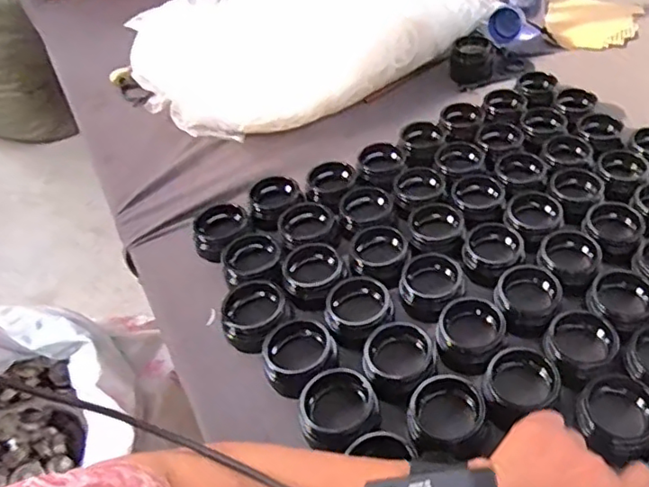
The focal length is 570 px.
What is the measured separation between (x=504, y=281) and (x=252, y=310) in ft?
0.81

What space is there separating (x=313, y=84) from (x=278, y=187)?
1.071 feet

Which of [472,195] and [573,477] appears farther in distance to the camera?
[472,195]

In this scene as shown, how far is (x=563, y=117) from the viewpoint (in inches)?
28.28

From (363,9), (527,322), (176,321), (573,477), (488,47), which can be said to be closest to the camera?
(573,477)

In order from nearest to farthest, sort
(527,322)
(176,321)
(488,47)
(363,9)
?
(527,322)
(176,321)
(488,47)
(363,9)

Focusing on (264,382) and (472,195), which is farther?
(472,195)

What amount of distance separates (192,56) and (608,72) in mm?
639

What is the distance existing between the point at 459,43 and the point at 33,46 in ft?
5.98

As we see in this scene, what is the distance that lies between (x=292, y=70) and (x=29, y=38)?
5.297 feet

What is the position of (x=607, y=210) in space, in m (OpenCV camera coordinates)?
(0.303, -0.036, 0.573)

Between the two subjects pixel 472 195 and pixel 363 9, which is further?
pixel 363 9

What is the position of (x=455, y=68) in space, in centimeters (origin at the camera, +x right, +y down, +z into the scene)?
(20.8, -27.7, 87.9)

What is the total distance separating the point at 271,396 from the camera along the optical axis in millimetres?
544

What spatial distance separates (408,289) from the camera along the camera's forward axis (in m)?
0.57

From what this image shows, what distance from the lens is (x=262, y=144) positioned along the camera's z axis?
0.81 meters

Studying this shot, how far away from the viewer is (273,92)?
36.61 inches

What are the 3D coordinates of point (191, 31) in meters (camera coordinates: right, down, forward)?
(-0.186, -0.304, 0.858)

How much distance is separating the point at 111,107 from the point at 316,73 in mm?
321

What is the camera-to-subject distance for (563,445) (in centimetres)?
33.8

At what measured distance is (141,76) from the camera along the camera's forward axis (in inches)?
32.41

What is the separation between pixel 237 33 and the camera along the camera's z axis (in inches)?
35.11

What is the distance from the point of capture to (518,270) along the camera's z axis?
0.54 m
